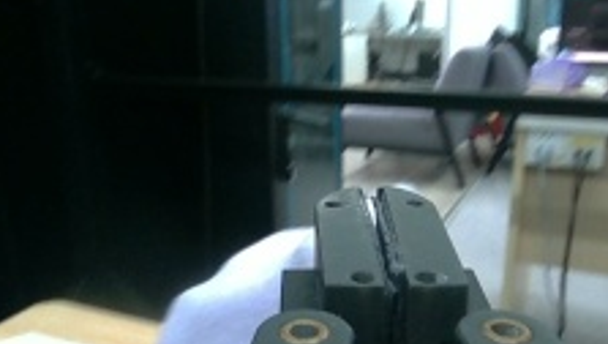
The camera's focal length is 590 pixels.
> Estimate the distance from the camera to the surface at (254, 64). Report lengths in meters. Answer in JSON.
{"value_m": 1.48}
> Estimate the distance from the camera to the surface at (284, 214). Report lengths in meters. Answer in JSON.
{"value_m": 1.66}
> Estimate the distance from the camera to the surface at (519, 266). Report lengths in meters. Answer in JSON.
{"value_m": 1.48}
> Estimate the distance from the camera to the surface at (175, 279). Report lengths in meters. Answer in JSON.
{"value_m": 1.57}
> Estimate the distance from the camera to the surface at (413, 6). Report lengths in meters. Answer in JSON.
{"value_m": 5.06}
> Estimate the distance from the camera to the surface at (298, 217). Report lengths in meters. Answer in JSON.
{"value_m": 1.78}
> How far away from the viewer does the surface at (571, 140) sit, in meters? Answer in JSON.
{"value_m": 1.35}
